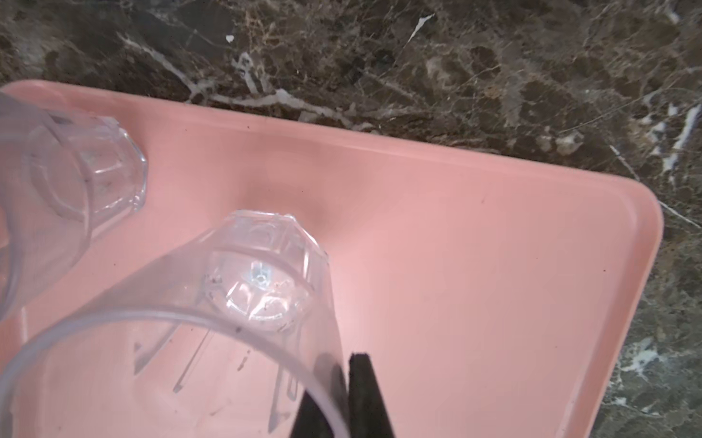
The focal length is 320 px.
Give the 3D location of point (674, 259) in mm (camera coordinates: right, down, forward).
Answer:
(212, 24, 220)

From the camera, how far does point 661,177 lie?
0.666 feet

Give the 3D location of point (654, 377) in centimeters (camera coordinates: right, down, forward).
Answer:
(21.7, 10.5, 24.7)

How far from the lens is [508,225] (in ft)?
0.657

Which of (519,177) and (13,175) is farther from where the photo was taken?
(519,177)

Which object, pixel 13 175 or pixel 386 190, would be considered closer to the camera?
pixel 13 175

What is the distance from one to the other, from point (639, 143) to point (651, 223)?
45 millimetres

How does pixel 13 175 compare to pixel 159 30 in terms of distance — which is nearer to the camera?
pixel 13 175

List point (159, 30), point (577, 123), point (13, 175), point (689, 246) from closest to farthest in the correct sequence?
1. point (13, 175)
2. point (159, 30)
3. point (577, 123)
4. point (689, 246)

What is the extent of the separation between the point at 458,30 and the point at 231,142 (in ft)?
0.447

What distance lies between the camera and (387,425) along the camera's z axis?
2.84 inches

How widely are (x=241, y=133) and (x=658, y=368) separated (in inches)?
12.65

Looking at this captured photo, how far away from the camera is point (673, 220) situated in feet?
0.695

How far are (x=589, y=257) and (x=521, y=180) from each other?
6.9cm

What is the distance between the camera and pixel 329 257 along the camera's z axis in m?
0.198

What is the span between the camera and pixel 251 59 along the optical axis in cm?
16.6

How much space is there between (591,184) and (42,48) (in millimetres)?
312

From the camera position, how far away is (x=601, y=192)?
0.648ft

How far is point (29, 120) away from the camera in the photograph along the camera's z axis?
0.344 ft

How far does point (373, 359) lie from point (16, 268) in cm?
18.5

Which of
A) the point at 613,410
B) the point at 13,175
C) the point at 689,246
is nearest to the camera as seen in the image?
the point at 13,175

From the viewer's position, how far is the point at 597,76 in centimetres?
18.2

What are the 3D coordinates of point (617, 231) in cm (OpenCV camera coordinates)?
(16.6, 0.6, 20.7)
